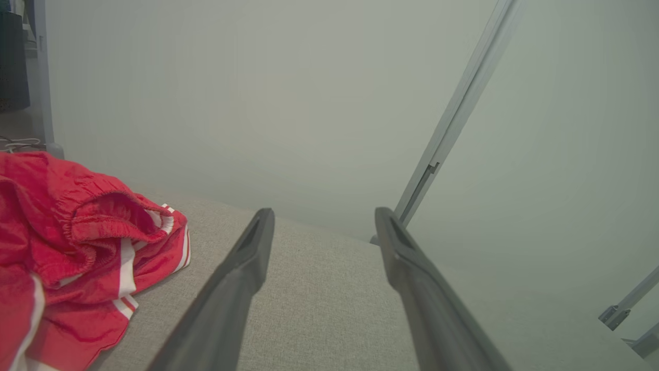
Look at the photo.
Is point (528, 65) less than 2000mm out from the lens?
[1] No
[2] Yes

2

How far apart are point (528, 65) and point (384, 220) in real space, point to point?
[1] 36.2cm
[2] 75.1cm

2

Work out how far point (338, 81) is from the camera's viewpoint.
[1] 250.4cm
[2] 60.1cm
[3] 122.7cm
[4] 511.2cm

2

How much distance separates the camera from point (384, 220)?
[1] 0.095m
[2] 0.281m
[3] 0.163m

1

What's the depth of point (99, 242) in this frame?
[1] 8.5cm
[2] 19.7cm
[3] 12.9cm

2

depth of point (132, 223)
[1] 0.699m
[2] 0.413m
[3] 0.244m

3

